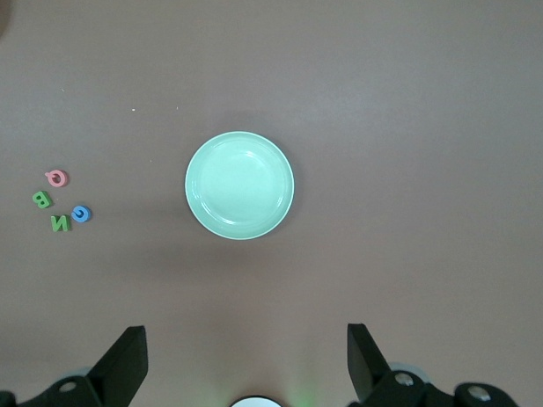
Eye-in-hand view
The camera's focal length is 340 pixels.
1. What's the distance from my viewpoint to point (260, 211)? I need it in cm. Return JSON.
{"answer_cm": 64.6}
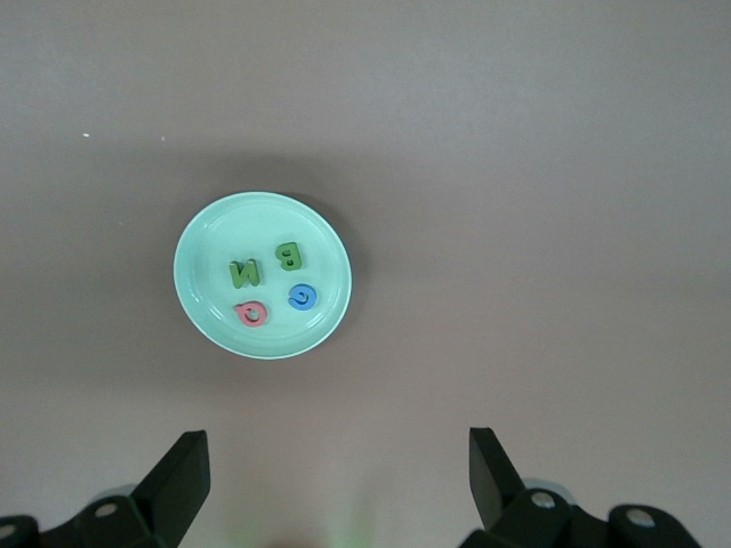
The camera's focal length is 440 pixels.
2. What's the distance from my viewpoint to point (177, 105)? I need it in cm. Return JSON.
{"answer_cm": 45.9}
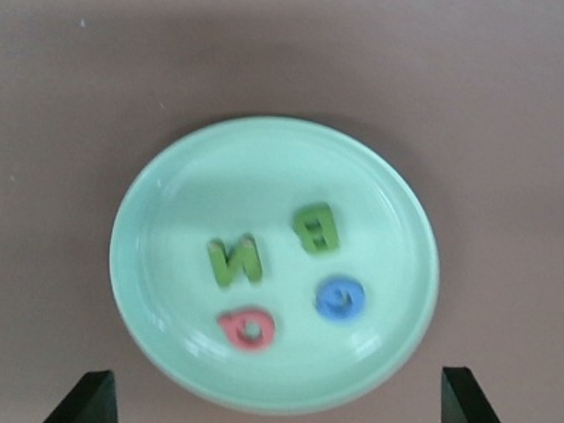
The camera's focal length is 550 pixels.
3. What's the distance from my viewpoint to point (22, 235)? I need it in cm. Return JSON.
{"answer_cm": 36.9}
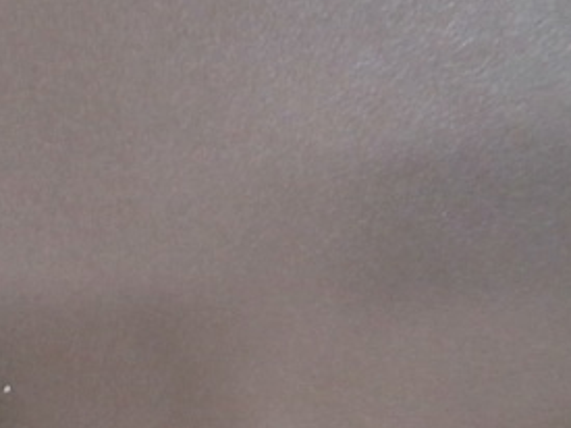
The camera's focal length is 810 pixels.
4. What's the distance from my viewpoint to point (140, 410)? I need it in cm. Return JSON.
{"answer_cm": 15.9}
